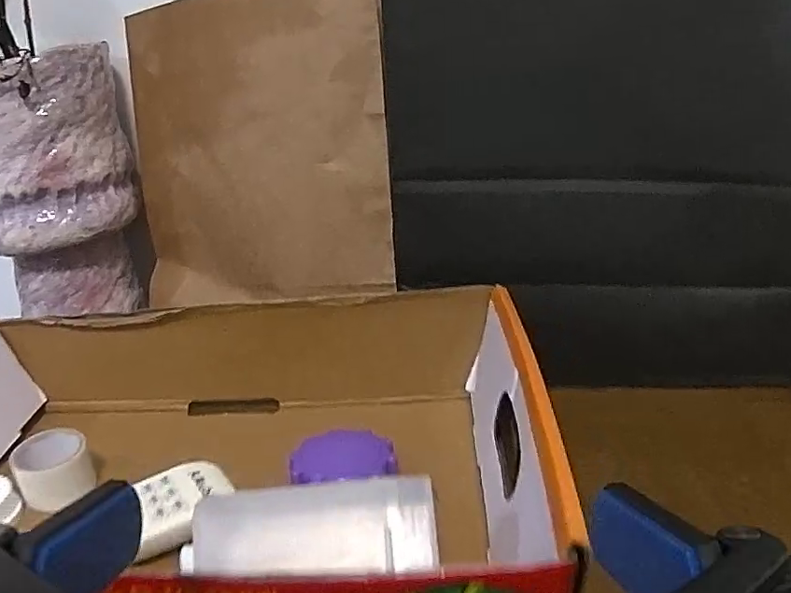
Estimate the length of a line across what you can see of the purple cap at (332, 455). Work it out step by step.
Physical size ≈ 5.2 cm
Opposite edges: (288, 460), (393, 450)
Apparent size = √((393 - 288)² + (460 - 450)²) = 105 px
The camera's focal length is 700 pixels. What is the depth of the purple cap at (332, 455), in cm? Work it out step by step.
Distance = focal length · physical size / apparent size = 700 · 5.2 / 105 = 34.7 cm
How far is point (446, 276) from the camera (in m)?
0.415
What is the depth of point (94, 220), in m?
0.479
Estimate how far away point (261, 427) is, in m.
0.401
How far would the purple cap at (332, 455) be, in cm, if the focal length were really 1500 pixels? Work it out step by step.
Distance = focal length · physical size / apparent size = 1500 · 5.2 / 105 = 74.3 cm
